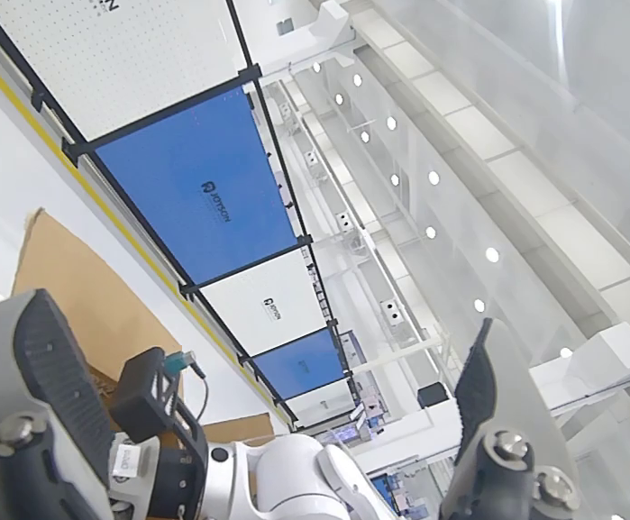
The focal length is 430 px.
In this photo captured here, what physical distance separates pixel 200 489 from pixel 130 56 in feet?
7.791

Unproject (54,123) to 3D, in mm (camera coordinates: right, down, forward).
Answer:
(-1415, -751, 2257)

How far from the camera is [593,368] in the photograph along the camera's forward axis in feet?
15.481

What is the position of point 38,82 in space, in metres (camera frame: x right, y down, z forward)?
(-1.386, -0.902, 2.079)

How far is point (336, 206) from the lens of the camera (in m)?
7.380

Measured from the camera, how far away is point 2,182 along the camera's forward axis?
1.603 meters

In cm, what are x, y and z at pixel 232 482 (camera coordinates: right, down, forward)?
(-6.4, 17.5, 31.7)

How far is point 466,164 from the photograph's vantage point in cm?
631.1

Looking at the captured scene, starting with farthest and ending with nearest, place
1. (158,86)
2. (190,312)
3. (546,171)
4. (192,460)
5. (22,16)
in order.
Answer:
(546,171), (190,312), (158,86), (22,16), (192,460)

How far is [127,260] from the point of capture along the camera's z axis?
2615 mm

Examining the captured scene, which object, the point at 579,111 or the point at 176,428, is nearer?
the point at 176,428

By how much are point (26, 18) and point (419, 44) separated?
5.979 m

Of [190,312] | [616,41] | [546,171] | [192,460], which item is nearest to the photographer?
[192,460]

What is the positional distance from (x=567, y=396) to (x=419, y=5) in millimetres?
5540

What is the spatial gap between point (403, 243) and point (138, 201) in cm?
549.1

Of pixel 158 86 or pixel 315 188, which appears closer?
pixel 158 86

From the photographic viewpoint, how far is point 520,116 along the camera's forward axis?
18.606 feet

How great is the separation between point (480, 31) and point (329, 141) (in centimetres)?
294.3

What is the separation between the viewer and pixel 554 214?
5.292 m

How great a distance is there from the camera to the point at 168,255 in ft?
10.472

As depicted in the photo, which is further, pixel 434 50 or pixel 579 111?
pixel 434 50

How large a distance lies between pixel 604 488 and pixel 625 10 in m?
5.292

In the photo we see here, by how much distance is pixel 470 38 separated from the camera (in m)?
5.885
